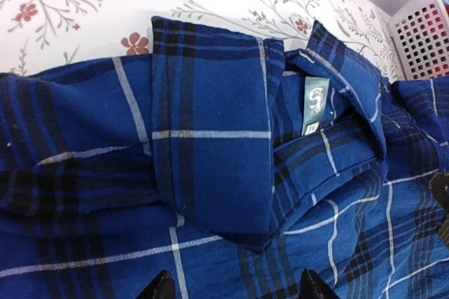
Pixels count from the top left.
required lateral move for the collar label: right
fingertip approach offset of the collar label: 86 millimeters
